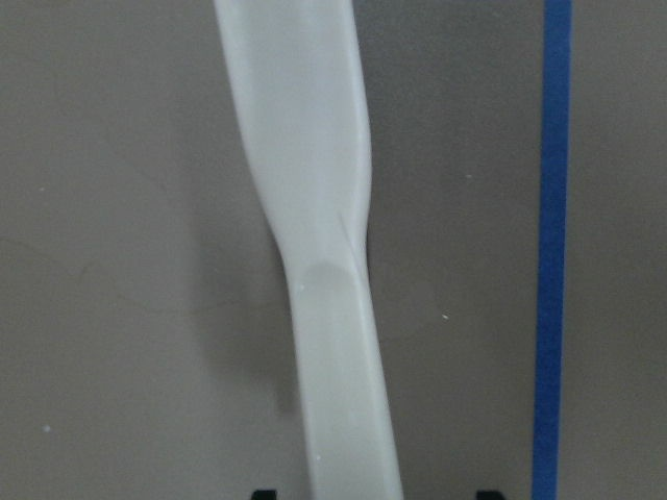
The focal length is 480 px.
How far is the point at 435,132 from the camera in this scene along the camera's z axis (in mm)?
187

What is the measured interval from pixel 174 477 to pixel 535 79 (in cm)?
21.9

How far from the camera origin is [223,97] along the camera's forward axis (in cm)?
19.1

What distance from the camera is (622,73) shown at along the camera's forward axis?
0.181 meters

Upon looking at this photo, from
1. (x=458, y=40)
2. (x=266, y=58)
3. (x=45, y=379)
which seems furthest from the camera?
(x=45, y=379)

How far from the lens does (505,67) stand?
0.602 feet

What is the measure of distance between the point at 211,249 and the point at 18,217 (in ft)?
0.272

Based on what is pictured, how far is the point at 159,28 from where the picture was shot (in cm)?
19.0

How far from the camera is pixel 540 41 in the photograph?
0.182 meters

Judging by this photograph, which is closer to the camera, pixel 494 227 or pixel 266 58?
pixel 266 58

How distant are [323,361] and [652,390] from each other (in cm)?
13.7

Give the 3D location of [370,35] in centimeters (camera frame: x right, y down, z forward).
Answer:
(1.4, -8.2, 18.6)

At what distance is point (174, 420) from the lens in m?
0.204

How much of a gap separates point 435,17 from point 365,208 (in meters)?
0.084

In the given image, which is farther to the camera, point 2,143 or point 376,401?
point 2,143

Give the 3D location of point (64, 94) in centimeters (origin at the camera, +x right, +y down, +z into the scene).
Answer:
(-11.0, -6.3, 19.5)

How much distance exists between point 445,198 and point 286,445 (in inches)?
4.78

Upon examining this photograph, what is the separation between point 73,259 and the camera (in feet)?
0.659

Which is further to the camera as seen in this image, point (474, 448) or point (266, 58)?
point (474, 448)

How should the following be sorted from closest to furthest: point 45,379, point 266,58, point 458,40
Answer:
point 266,58 < point 458,40 < point 45,379

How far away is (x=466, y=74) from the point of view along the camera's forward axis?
18.5 centimetres

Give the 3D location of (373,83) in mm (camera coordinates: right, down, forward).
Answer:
(15, -64, 187)
